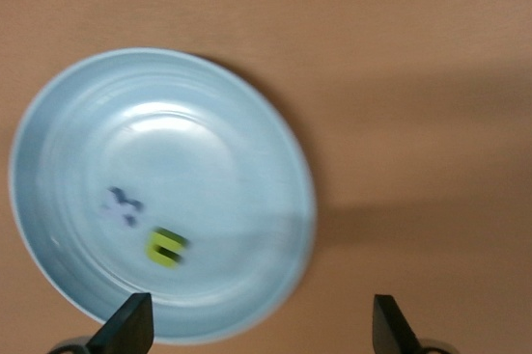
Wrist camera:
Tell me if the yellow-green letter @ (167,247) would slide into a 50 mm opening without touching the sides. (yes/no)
Yes

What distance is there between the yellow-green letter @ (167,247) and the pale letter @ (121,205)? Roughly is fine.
43 mm

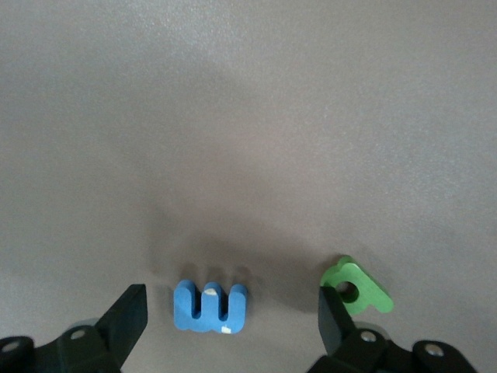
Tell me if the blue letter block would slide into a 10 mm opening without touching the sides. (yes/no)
No

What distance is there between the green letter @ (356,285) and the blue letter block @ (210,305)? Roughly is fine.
71 mm

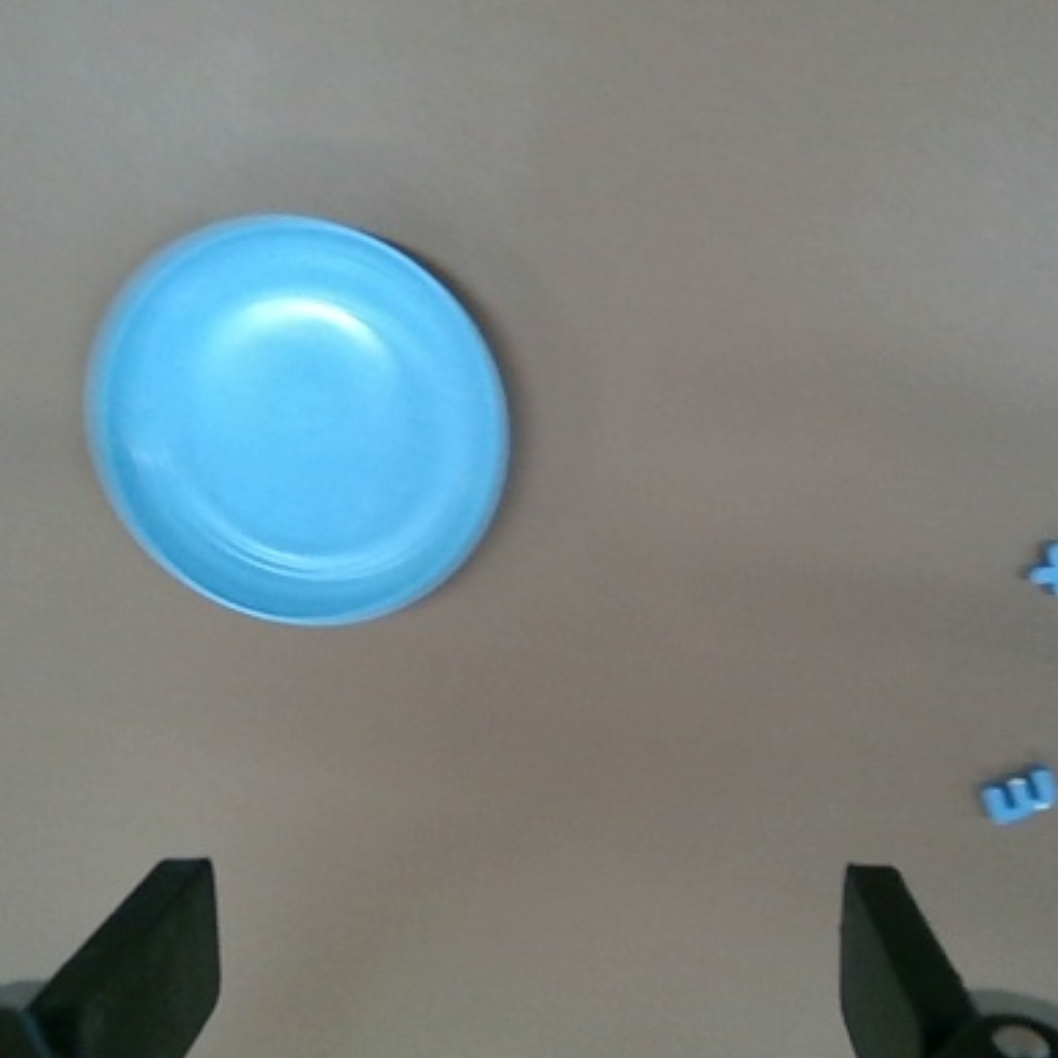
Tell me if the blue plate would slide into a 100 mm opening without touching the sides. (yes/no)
No

